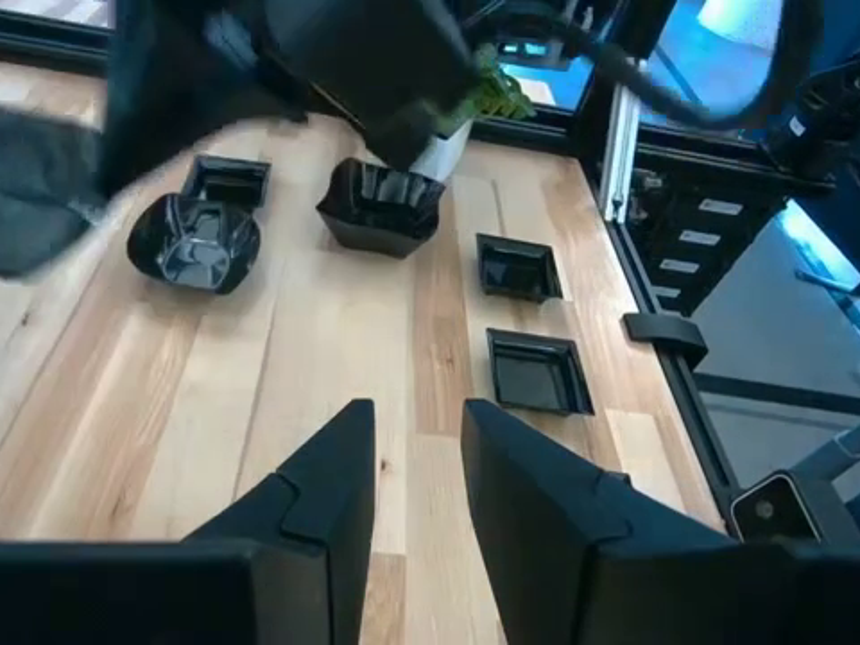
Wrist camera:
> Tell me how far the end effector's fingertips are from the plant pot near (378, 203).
0.371 meters
